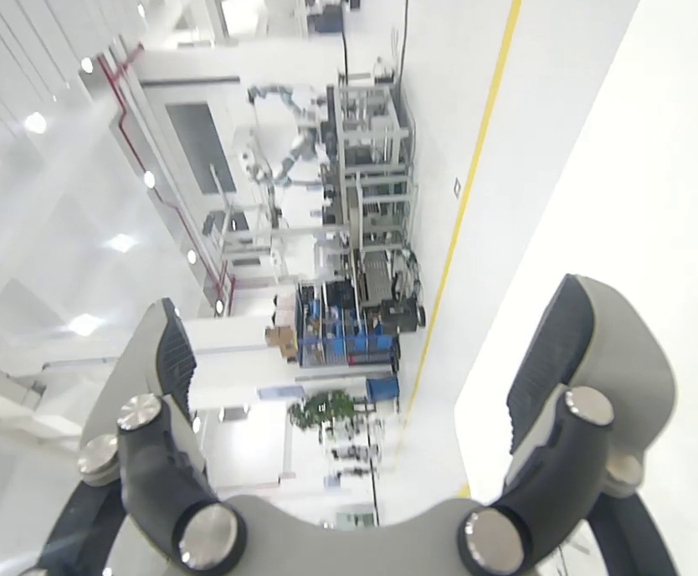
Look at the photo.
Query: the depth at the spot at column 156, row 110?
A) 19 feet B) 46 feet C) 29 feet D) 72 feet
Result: A)
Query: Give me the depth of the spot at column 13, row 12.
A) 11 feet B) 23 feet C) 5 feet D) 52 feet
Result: A)
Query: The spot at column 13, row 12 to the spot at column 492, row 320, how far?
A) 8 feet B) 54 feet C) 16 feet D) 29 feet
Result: C)
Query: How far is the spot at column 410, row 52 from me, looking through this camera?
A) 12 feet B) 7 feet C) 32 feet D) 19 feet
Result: A)
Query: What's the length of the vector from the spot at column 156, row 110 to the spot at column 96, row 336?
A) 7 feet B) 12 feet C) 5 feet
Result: B)
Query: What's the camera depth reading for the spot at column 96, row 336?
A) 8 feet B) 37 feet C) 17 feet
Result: C)
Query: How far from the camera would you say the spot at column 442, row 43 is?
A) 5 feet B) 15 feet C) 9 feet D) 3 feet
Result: C)
